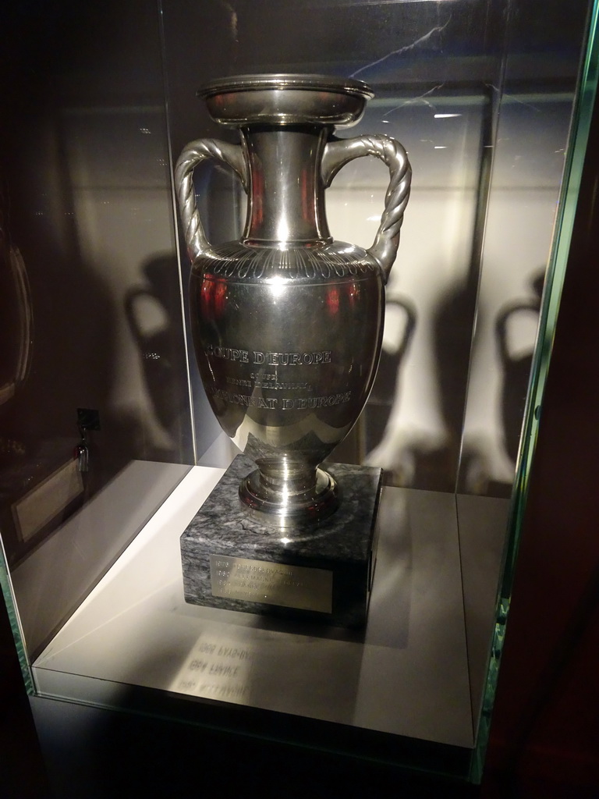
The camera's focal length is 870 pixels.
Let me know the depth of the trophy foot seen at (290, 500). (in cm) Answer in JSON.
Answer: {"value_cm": 89.6}
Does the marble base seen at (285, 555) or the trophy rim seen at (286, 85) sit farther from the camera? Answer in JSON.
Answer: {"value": "marble base"}
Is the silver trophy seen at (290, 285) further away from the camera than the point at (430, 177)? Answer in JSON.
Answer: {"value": false}
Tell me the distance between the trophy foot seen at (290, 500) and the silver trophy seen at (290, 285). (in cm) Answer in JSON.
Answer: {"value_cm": 25.0}
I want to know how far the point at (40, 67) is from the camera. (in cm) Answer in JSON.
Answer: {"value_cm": 77.6}
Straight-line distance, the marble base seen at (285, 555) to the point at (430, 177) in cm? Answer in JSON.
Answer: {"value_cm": 45.7}
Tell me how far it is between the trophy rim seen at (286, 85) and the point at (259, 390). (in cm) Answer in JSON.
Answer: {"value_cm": 26.2}
